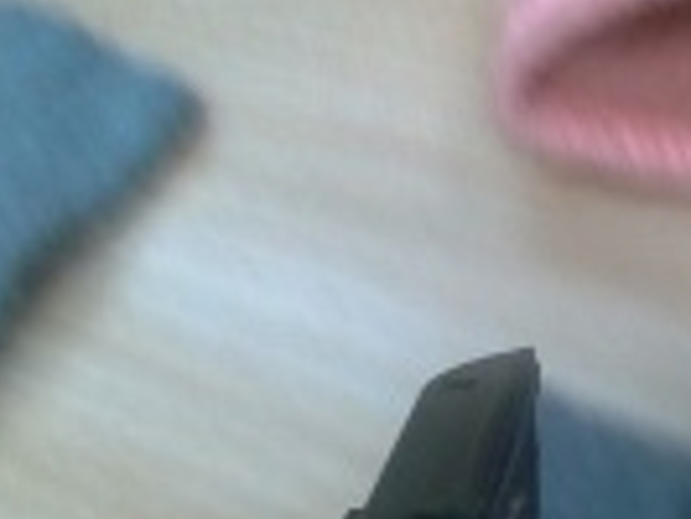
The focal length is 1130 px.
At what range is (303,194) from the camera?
201 millimetres

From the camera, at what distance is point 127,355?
0.191 m

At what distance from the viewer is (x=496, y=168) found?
0.645 feet

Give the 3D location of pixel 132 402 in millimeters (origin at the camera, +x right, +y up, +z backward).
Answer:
(-32, -23, -186)

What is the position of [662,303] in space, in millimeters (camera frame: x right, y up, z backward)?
(50, -7, -176)

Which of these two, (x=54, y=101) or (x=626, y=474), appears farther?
(x=54, y=101)

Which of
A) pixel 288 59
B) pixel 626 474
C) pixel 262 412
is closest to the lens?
pixel 626 474

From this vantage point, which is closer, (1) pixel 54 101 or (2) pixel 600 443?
(2) pixel 600 443

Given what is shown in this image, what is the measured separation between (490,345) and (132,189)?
0.228 ft

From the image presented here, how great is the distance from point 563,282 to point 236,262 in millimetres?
54

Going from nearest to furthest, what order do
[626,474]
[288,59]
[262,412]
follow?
[626,474] < [262,412] < [288,59]

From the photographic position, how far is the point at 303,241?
0.643 ft

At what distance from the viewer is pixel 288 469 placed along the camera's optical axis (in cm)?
17.5

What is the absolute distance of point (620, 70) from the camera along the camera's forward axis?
166 mm

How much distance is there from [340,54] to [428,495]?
0.147 m

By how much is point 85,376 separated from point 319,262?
41mm

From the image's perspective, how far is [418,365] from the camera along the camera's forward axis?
0.180m

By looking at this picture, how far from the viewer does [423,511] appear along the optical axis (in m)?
0.076

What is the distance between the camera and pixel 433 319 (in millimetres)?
183

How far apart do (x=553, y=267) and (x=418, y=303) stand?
23mm

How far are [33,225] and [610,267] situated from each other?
0.097 metres

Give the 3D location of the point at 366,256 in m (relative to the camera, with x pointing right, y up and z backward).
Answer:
(0.004, 0.000, -0.192)
